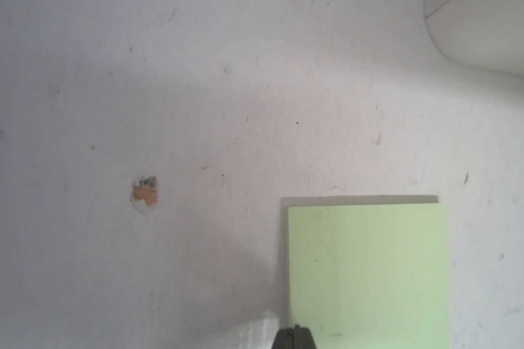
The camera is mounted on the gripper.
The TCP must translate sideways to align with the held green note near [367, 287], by 3.8 cm to the right.
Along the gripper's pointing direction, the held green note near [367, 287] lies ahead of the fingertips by 2.1 cm.
